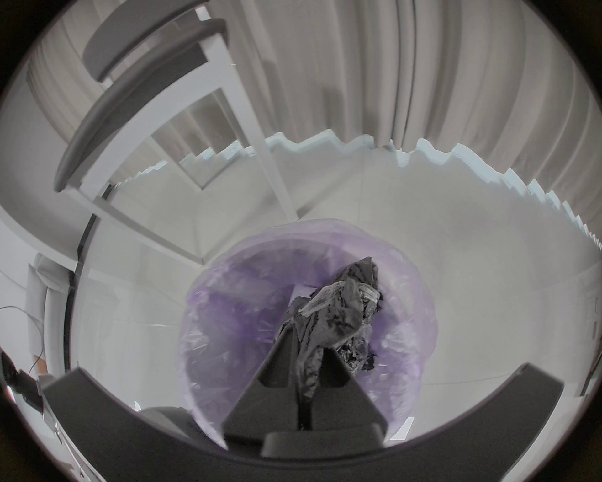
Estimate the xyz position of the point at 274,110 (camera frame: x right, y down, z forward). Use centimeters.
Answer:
(-10.0, -52.1, 53.5)

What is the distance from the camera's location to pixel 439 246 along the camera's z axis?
0.328 m

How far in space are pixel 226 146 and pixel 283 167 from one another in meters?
0.386

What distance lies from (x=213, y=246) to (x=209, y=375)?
16.50 inches

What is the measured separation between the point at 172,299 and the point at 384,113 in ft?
2.931

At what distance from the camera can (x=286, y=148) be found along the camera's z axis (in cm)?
61.7

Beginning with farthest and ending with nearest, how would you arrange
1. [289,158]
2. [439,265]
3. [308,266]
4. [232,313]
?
[289,158] > [439,265] > [232,313] > [308,266]

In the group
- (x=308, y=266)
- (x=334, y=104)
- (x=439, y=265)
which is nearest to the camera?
(x=308, y=266)

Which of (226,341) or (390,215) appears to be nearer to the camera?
(226,341)

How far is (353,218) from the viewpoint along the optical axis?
1.362ft

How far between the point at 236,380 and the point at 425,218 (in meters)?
0.519

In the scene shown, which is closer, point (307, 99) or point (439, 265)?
point (439, 265)

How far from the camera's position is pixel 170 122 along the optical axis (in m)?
0.557

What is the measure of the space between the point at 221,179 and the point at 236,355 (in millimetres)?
664

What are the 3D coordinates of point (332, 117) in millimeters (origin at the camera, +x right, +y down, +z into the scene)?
(117, -446, 487)

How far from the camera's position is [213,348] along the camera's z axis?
0.153 metres

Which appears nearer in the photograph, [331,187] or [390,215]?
[390,215]

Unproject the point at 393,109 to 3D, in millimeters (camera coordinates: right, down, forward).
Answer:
(276, -387, 349)

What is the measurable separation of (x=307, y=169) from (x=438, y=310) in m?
0.552

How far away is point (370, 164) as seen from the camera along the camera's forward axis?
48.4cm

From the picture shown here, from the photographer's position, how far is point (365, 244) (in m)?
0.140

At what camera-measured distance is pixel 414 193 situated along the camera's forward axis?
0.404 m

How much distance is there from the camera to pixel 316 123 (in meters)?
0.536
